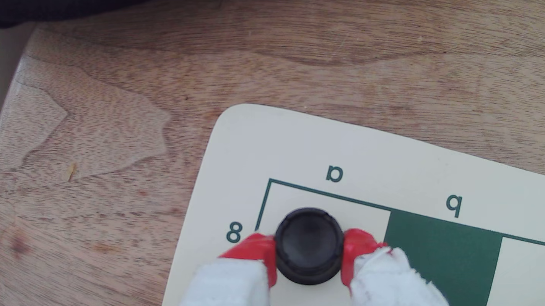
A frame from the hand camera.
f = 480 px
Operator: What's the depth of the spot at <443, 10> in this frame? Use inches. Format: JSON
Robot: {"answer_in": 5.9}
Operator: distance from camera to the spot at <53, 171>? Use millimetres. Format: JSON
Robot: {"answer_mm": 157}
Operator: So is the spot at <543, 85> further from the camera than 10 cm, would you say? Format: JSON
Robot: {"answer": true}
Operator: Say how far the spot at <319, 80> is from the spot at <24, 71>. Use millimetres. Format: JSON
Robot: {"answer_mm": 125}
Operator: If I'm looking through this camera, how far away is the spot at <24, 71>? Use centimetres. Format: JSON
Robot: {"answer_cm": 17.2}
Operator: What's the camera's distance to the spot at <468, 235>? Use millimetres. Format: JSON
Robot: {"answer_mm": 130}
